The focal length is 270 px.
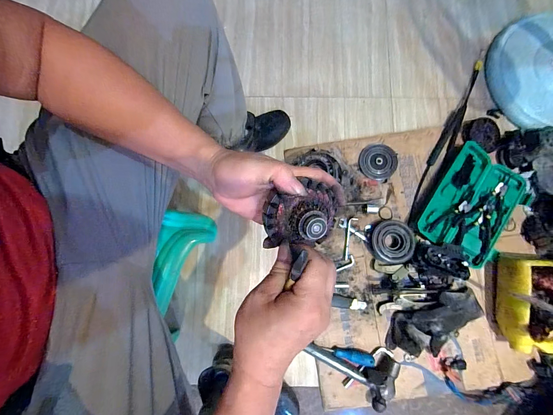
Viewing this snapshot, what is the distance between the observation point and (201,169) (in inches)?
11.62

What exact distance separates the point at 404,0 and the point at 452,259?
0.83 m

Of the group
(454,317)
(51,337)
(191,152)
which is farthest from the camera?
(454,317)

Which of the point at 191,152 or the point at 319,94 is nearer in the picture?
the point at 191,152

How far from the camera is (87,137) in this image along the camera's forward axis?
0.35 m

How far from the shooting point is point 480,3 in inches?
34.30

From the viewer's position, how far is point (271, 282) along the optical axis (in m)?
0.25

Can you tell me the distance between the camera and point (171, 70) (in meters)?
0.34

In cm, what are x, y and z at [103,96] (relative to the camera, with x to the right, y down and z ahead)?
(-17.4, -11.1, 27.3)

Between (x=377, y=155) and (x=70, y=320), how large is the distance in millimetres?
755

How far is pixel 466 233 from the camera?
28.99 inches

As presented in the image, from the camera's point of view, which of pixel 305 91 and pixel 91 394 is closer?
pixel 91 394

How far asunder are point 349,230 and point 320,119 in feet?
1.14

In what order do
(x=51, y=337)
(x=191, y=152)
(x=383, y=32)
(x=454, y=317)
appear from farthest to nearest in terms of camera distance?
(x=383, y=32) > (x=454, y=317) > (x=51, y=337) > (x=191, y=152)

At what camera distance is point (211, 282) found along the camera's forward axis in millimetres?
752

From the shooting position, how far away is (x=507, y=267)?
0.67 meters

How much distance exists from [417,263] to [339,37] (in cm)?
72.4

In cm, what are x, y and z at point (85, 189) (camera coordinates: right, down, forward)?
(-25.4, -2.4, 36.1)

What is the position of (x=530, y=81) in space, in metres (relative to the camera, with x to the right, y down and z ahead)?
(0.759, -0.377, 0.809)

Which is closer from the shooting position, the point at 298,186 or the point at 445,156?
the point at 298,186

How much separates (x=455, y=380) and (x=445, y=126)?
2.230 ft

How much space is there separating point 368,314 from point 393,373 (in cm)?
13.9

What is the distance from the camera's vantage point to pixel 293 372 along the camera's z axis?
712 mm
